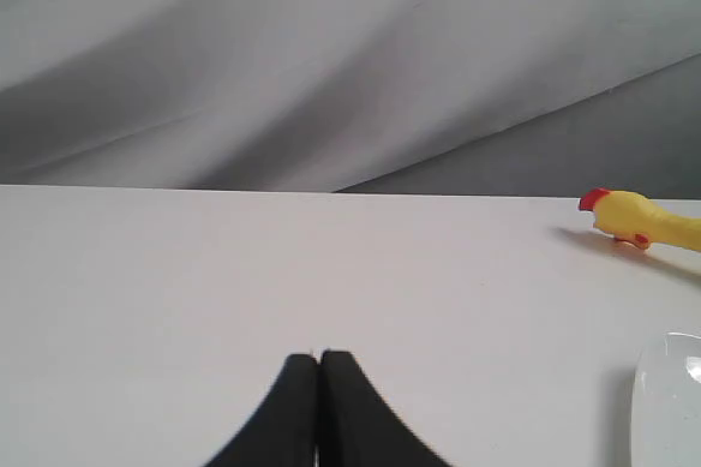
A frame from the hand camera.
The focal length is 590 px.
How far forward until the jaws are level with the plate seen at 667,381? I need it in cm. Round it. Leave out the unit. 23
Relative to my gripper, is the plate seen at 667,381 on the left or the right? right
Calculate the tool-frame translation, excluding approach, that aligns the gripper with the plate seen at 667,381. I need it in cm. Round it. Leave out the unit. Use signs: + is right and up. (22, -13)
